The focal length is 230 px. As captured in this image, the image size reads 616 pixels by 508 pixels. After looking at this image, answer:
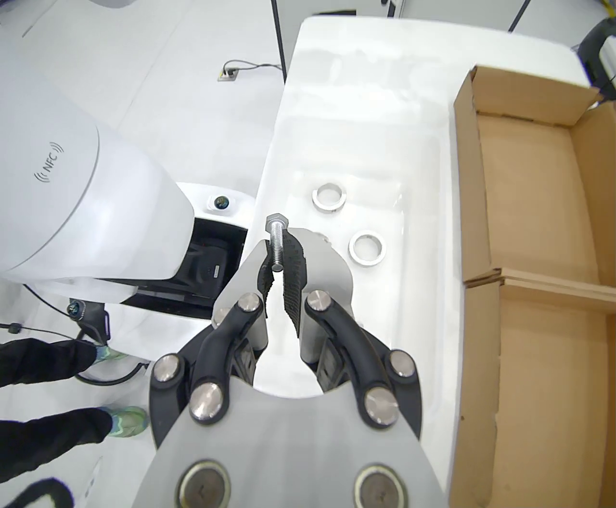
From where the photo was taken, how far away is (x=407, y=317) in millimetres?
290

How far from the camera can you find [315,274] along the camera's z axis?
0.100 meters

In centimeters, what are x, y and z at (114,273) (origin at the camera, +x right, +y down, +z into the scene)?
(-21.8, 3.3, 27.5)

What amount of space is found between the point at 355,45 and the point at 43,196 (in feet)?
1.818

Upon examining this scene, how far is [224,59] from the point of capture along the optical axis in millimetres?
1425

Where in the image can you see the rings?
(329, 196)

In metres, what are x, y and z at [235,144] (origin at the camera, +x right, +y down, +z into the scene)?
(-0.326, -0.532, 1.225)

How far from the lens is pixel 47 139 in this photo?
0.198 m

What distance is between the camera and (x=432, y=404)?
259mm

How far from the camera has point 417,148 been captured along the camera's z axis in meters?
0.360

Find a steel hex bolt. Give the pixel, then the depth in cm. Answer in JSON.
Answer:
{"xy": [275, 239], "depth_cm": 12.7}

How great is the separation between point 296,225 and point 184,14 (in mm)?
2362

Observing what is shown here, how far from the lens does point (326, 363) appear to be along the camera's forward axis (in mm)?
85

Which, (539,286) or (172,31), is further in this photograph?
(172,31)

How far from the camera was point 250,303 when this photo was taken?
8.7 cm

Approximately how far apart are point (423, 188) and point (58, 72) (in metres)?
2.878

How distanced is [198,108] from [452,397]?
5.370 feet

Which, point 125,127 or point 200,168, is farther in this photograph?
point 125,127
